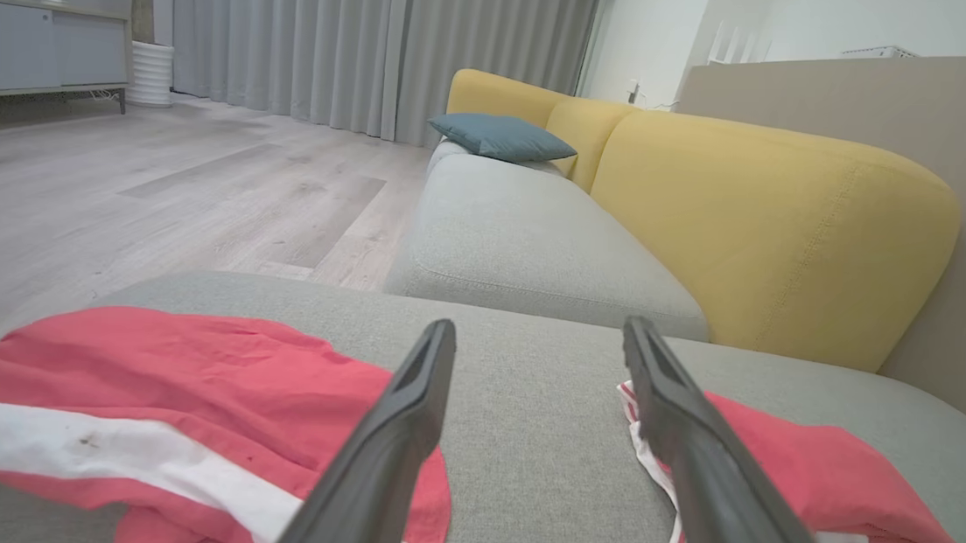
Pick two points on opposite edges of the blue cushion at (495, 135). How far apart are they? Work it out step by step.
True size ~ 64.3 cm
Edge pixels: (430, 121), (575, 154)
Apparent size = sqrt((575 - 430)**2 + (154 - 121)**2) = 149 px
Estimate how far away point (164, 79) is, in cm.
250.6
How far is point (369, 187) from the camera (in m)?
2.133
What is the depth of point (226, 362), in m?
0.244
